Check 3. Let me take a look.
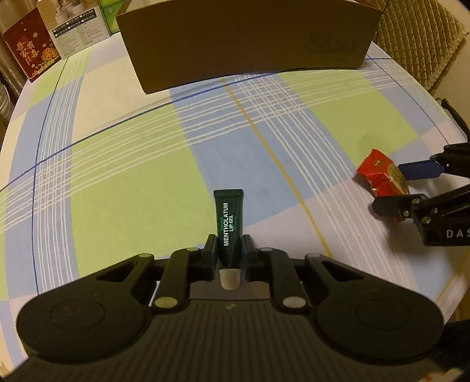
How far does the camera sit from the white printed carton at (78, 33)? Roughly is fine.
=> ~306 millimetres
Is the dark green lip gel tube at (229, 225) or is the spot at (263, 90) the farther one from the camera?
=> The spot at (263, 90)
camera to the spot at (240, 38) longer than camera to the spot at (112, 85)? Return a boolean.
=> False
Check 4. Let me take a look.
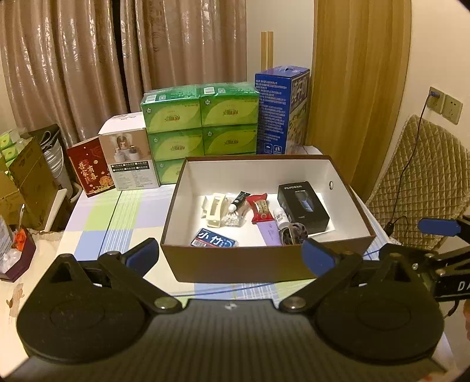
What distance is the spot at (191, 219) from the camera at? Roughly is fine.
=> ~498 millimetres
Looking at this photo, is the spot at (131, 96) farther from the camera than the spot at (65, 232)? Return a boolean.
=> True
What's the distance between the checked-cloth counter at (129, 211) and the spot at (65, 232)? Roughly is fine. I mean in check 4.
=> ~201 millimetres
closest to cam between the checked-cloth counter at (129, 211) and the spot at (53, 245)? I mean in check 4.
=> The checked-cloth counter at (129, 211)
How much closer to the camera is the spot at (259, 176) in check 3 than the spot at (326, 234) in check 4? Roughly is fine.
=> 244 millimetres
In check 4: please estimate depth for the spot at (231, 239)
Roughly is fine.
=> ~423 millimetres
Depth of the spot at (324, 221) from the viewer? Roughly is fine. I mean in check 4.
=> ~438 millimetres
